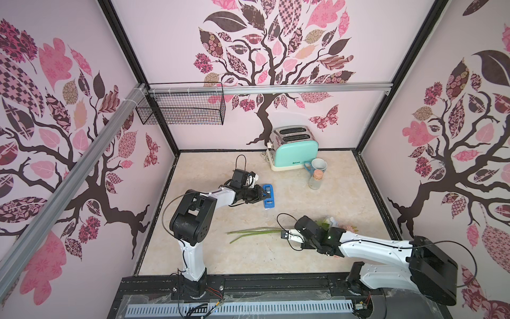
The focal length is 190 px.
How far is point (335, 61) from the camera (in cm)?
87.1
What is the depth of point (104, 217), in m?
0.698
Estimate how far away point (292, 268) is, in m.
0.801
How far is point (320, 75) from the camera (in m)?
0.926
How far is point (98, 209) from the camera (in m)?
0.674
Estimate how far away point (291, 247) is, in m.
0.726
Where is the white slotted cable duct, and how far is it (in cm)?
(333, 305), 71.8 cm
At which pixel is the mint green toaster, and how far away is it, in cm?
(289, 147), 100.4 cm
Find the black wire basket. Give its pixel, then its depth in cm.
(175, 104), 96.3 cm
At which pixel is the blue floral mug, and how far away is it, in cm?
(319, 163), 105.8 cm
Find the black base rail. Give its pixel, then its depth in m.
(328, 286), 0.757 m
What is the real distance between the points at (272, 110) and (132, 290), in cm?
103.6
